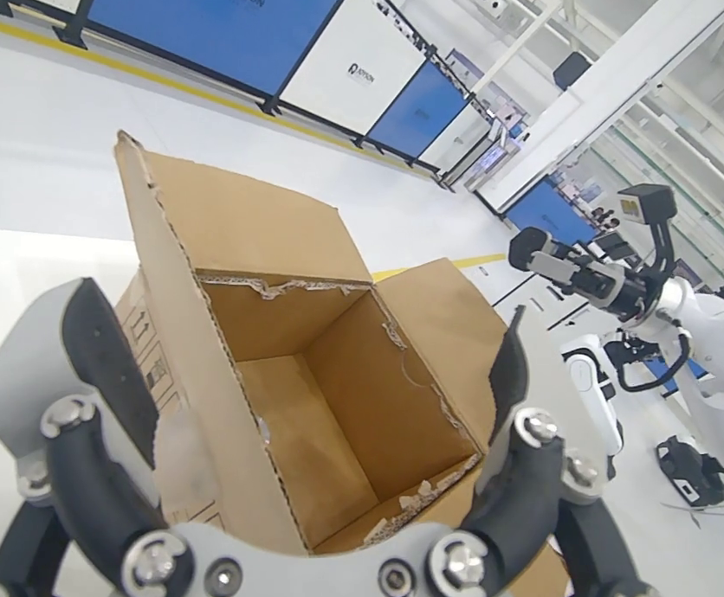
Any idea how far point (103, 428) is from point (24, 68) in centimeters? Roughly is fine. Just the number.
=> 215
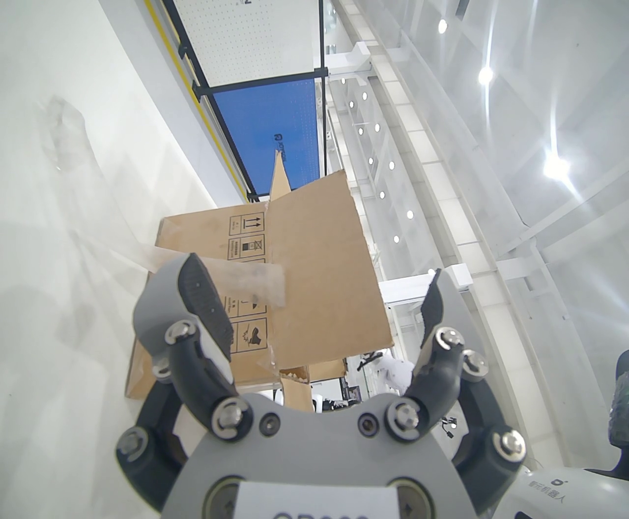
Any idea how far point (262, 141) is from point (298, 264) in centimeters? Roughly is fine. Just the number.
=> 273
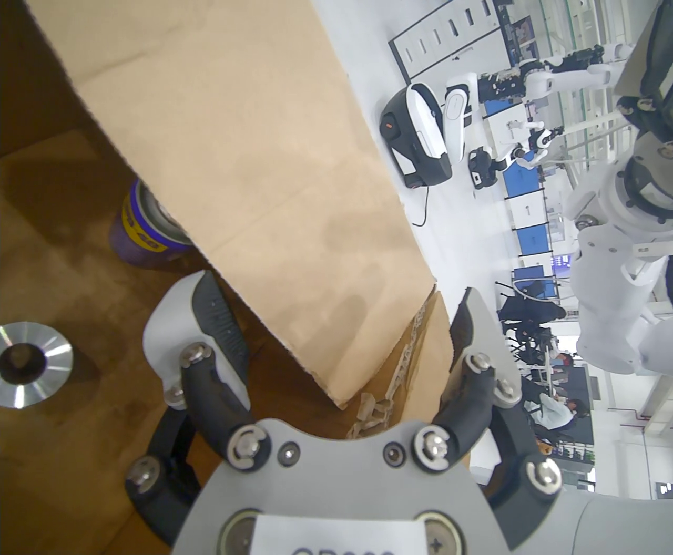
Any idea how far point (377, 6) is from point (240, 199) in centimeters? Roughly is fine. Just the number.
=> 312
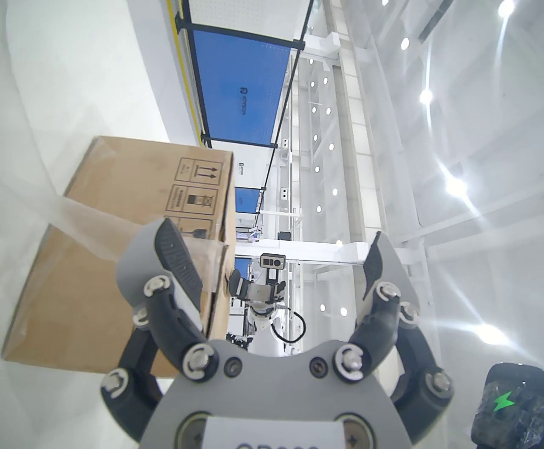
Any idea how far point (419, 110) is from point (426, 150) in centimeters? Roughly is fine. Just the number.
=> 98
